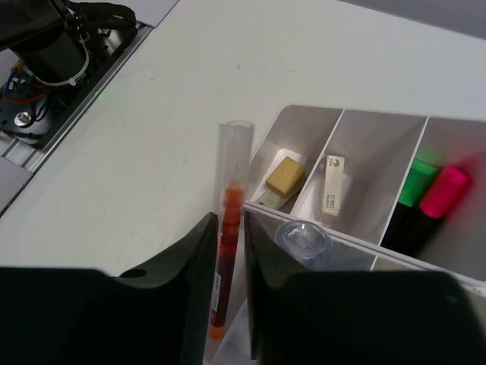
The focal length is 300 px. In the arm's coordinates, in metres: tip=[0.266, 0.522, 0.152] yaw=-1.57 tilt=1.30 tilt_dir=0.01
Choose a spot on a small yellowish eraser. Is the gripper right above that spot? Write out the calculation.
Small yellowish eraser: pixel (289, 174)
Where the gripper would land: (230, 220)
Gap right in the image ≈ 0.044 m
Gap up in the image ≈ 0.074 m
Image right, in the arm's axes = (cos(yaw), sin(yaw)) = (cos(-1.57), sin(-1.57)) = (0.001, -1.000)
Image up, in the arm's axes = (-sin(yaw), cos(yaw)) = (1.000, 0.001)
Move = gap right × image right + gap up × image up = 0.044 × (0.001, -1.000) + 0.074 × (1.000, 0.001) = (0.074, -0.044) m
New position = tip + move = (0.266, 0.522) + (0.074, -0.044) = (0.340, 0.478) m
Distance to move = √(0.074² + (-0.044)²) = 0.086 m
Lined up (within 0.02 m)? 0.086 ≥ 0.02, so no
